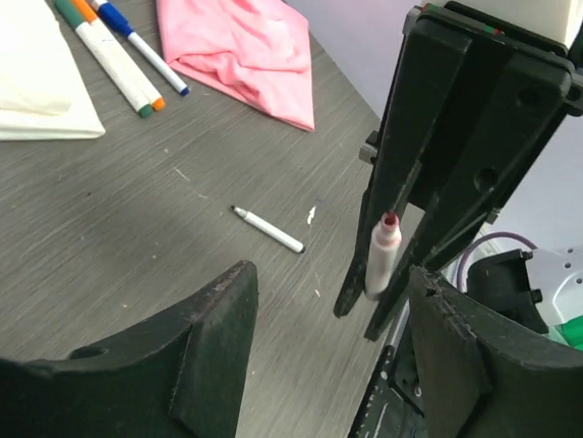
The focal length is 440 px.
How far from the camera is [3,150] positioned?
316 millimetres

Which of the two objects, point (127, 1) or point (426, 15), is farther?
point (127, 1)

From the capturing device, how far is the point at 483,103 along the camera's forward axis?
16.0 centimetres

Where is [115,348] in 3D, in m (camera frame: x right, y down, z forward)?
(-0.030, 0.022, 0.078)

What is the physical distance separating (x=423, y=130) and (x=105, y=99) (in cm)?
30.8

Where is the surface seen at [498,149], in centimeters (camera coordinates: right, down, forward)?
(7.6, -2.6, 15.4)

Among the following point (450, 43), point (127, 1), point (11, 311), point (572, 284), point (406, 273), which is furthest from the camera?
point (127, 1)

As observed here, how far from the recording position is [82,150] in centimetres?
35.1

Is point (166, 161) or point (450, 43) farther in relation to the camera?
point (166, 161)

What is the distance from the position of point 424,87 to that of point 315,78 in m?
0.481

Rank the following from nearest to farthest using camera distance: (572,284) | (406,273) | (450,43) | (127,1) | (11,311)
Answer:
(450,43) < (406,273) < (11,311) < (572,284) < (127,1)

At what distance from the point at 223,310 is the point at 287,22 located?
1.884ft

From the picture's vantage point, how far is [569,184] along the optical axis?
0.635 meters

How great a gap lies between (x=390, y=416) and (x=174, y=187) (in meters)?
0.297

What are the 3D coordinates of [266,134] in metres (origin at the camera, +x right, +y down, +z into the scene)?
(-0.027, -0.093, 0.494)

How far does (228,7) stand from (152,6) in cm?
9.0

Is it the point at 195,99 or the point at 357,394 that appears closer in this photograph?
the point at 357,394

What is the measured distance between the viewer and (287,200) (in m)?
0.470

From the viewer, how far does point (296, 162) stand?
507 millimetres

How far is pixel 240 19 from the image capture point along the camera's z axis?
526 millimetres

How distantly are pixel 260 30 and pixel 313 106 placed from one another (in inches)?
4.45

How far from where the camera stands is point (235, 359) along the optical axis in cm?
11.3

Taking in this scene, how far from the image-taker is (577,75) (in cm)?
15.2
